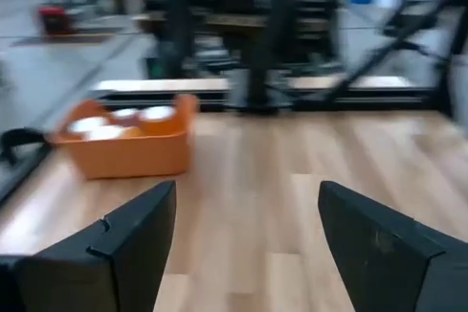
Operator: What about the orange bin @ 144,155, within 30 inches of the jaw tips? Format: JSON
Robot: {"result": true}
